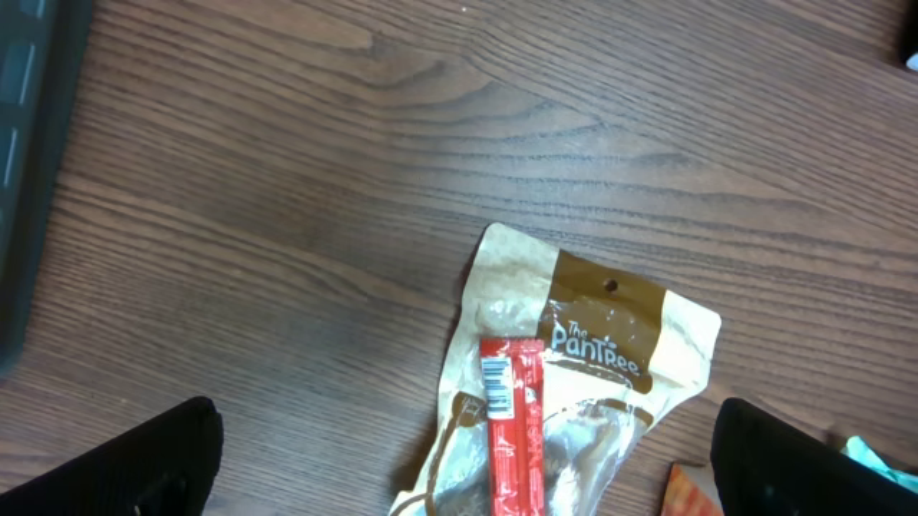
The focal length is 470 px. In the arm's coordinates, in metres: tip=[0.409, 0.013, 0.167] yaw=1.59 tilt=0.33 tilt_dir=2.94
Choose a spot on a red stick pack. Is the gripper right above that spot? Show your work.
Red stick pack: pixel (511, 356)
Going straight down, the gripper lands at: (436, 277)
Error right in the image ≈ 0.038 m
Error up in the image ≈ -0.037 m
Image right, in the arm's axes = (cos(yaw), sin(yaw)) = (cos(1.59), sin(1.59)) = (-0.019, 1.000)
Image up, in the arm's axes = (-sin(yaw), cos(yaw)) = (-1.000, -0.019)
Move = error right · image right + error up · image up = 0.038 · (-0.019, 1.000) + (-0.037) · (-1.000, -0.019) = (0.036, 0.039) m
Target = tip + move = (0.409, 0.013) + (0.036, 0.039) = (0.445, 0.052) m
Distance to move = √(0.036² + 0.039²) = 0.053 m
Lined up (within 0.02 m)? 0.053 ≥ 0.02, so no
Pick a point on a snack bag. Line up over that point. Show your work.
Snack bag: pixel (626, 334)
Going straight down, the gripper lands at: (436, 277)
Error right in the image ≈ 0.103 m
Error up in the image ≈ -0.029 m
Image right, in the arm's axes = (cos(yaw), sin(yaw)) = (cos(1.59), sin(1.59)) = (-0.019, 1.000)
Image up, in the arm's axes = (-sin(yaw), cos(yaw)) = (-1.000, -0.019)
Move = error right · image right + error up · image up = 0.103 · (-0.019, 1.000) + (-0.029) · (-1.000, -0.019) = (0.027, 0.104) m
Target = tip + move = (0.409, 0.013) + (0.027, 0.104) = (0.436, 0.117) m
Distance to move = √(0.027² + 0.104²) = 0.107 m
Lined up before moving (within 0.02 m)? 0.107 ≥ 0.02, so no
